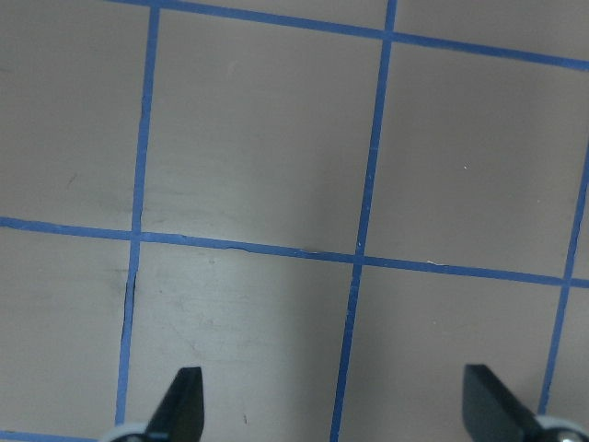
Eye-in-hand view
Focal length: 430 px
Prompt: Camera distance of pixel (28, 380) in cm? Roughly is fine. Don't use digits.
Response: Forty-six centimetres.

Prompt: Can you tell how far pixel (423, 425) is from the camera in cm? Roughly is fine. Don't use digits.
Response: Forty-nine centimetres.

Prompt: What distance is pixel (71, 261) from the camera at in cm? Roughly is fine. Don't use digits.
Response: Forty-five centimetres.

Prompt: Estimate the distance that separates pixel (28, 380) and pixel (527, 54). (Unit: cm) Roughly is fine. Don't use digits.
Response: Sixty-four centimetres.

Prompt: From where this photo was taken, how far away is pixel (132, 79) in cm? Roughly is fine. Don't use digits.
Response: Forty-four centimetres.

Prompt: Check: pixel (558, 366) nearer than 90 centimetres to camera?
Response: Yes.

